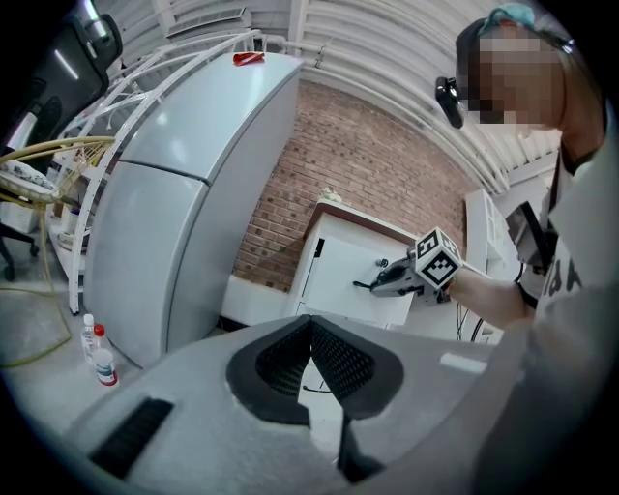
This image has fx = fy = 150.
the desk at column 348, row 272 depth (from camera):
13.7 inches.
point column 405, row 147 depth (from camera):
48.6 inches.
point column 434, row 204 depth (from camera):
47.3 inches.
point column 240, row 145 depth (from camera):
16.7 inches.
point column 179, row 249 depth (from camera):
12.1 inches.
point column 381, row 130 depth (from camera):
47.6 inches.
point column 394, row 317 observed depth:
13.7 inches.
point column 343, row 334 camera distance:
2.8 inches.
